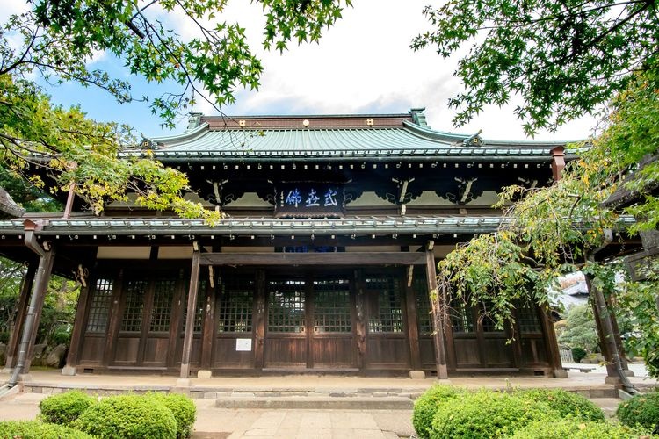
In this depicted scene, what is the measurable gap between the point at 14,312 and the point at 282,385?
8954 millimetres

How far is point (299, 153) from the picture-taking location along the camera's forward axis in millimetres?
8828

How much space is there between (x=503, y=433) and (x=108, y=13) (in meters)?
5.56

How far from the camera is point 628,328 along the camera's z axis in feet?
13.8

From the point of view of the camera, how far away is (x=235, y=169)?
8.91 m

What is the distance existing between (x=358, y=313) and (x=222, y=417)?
4.23m

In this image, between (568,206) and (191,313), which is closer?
(568,206)

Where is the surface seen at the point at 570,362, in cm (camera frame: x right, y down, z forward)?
(1596, 945, 2219)

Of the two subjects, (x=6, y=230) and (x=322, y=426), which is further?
(x=6, y=230)

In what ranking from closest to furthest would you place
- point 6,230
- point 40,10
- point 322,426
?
point 40,10 → point 322,426 → point 6,230

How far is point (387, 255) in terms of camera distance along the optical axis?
8.07 m

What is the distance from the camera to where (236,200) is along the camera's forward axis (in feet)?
31.8

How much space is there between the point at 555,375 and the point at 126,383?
34.2 ft

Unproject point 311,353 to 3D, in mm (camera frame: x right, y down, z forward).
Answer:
(-477, 3546, 8875)

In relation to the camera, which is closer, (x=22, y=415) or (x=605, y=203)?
(x=605, y=203)

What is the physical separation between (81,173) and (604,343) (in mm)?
10607

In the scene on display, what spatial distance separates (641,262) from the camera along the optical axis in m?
4.43

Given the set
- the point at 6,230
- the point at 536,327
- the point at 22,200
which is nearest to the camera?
the point at 6,230

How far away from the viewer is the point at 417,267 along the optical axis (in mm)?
9336

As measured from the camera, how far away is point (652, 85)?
3359mm

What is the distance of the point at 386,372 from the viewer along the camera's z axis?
861 centimetres

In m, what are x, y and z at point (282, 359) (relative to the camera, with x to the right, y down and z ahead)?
(-1.24, 3.69, 8.84)

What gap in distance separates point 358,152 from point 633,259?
5.80m
